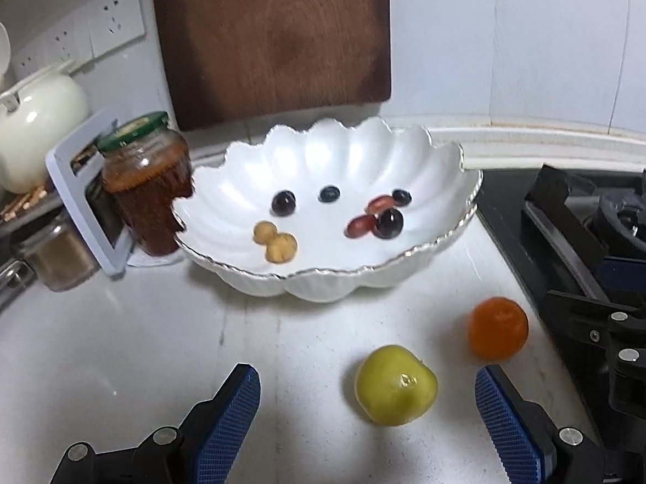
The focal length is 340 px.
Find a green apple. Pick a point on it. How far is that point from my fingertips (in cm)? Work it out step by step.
Where the fingertips would meet: pixel (366, 366), depth ~ 13.1 cm
Green apple: pixel (396, 385), depth ~ 17.5 cm
Forward = object depth - fingertip depth = 17.5 - 13.1 = 4.4 cm
Right of the fingertips ~ 1.6 cm
Down from the fingertips ~ 2.3 cm
Total distance = sqrt(forward**2 + right**2 + down**2) = sqrt(4.4**2 + 1.6**2 + 2.3**2) = 5.2 cm
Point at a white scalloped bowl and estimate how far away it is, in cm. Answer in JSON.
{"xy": [426, 153], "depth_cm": 35.4}
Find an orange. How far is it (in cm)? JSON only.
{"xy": [498, 327], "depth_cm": 20.9}
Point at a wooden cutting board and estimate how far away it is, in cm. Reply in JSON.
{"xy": [273, 11], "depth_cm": 26.9}
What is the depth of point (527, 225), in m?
0.33
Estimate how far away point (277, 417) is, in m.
0.20
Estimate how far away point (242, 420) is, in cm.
9.6
